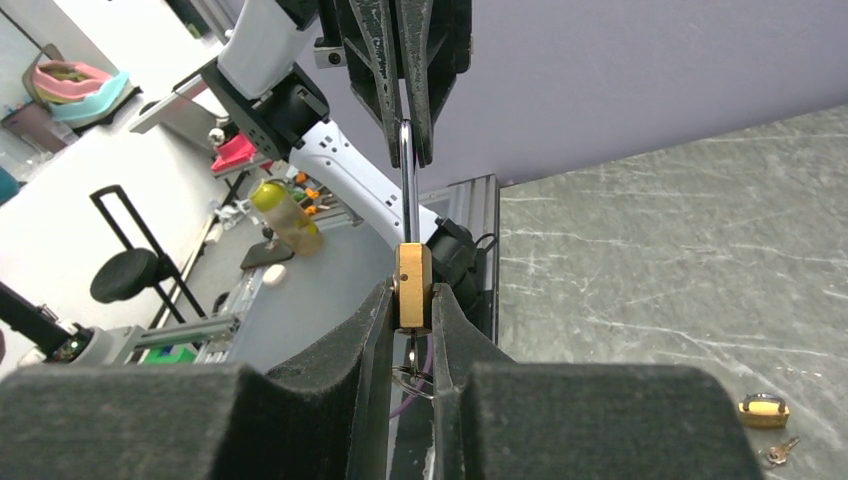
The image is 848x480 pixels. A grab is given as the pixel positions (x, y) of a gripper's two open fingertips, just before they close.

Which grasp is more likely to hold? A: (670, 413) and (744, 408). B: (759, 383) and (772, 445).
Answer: B

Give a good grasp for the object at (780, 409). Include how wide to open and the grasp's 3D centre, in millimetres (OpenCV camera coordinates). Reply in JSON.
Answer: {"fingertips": [[731, 406], [804, 420]], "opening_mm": 53, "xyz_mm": [304, 159, 389]}

